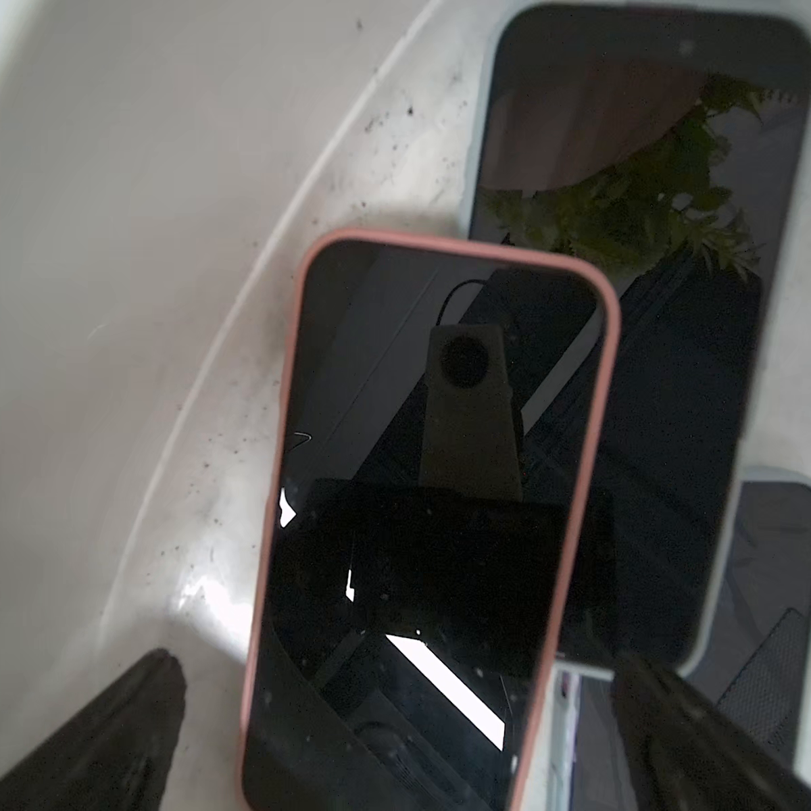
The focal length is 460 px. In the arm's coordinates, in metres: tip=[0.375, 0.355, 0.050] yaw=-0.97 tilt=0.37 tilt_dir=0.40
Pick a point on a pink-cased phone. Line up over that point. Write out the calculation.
Pink-cased phone: at (430, 525)
Going straight down, the gripper lands at: (395, 622)
Gap right in the image ≈ 0.009 m
Gap up in the image ≈ 0.023 m
Image right, in the arm's axes = (cos(yaw), sin(yaw)) = (cos(-0.97), sin(-0.97)) = (0.565, -0.825)
Image up, in the arm's axes = (-sin(yaw), cos(yaw)) = (0.825, 0.565)
Move = gap right × image right + gap up × image up = 0.009 × (0.565, -0.825) + 0.023 × (0.825, 0.565) = (0.024, 0.006) m
Target = tip + move = (0.375, 0.355) + (0.024, 0.006) = (0.399, 0.361) m
Distance to move = √(0.024² + 0.006²) = 0.025 m
Lined up before the move (within 0.02 m)? 0.025 ≥ 0.02, so no
